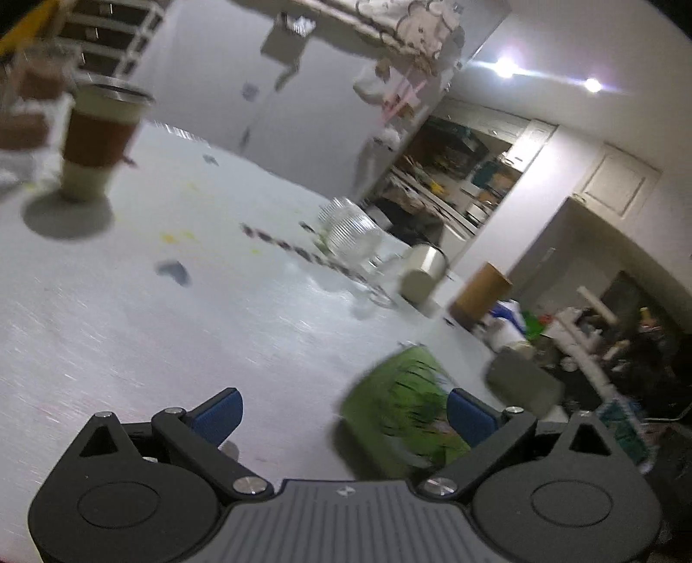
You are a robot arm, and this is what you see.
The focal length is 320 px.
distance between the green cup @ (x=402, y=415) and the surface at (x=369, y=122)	1.274 meters.
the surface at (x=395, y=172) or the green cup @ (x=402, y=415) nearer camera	The green cup @ (x=402, y=415).
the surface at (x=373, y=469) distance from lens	0.197 meters.
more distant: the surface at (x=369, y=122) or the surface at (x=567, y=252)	The surface at (x=567, y=252).
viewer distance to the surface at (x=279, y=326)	0.257 meters.
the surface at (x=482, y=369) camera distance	0.466 meters.
